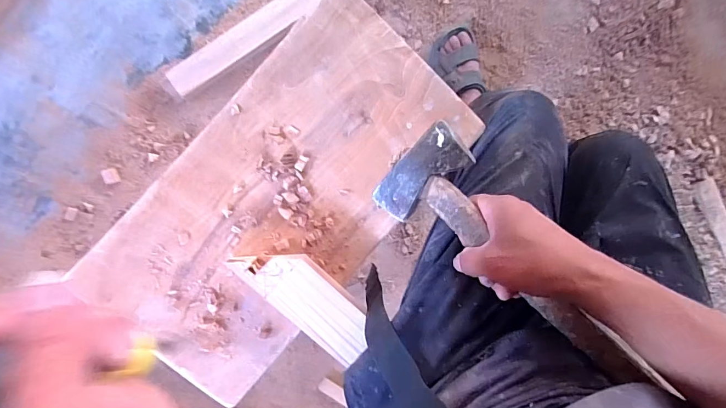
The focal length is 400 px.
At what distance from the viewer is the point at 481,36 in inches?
36.60

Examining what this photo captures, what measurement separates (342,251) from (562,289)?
0.841 feet

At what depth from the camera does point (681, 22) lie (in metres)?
0.931

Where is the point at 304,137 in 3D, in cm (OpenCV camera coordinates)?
(-6.5, -7.5, 46.7)

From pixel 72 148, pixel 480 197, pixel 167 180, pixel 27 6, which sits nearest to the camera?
pixel 480 197

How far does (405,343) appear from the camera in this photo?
1.194 ft

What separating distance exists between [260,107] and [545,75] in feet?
2.470

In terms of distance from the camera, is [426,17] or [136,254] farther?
[426,17]

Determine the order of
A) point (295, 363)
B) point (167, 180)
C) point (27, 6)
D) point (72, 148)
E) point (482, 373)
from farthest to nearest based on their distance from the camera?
point (295, 363) → point (72, 148) → point (27, 6) → point (167, 180) → point (482, 373)

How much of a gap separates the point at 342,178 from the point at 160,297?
0.248m

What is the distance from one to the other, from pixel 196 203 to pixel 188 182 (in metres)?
0.025

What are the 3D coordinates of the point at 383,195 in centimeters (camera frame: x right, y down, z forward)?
(2.0, -0.8, 38.3)

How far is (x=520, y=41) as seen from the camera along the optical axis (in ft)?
3.058

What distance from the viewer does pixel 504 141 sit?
0.430 meters

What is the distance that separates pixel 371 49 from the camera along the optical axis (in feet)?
1.480

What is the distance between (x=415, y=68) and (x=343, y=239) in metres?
0.211

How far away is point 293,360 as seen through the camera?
3.320ft

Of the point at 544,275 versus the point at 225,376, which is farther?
the point at 225,376

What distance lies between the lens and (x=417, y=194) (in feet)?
1.222

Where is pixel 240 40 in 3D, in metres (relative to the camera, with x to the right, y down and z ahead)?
(-0.251, -0.338, 0.868)

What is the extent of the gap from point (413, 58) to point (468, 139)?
0.355ft

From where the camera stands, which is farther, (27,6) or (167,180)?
(27,6)

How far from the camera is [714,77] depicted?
0.954 m
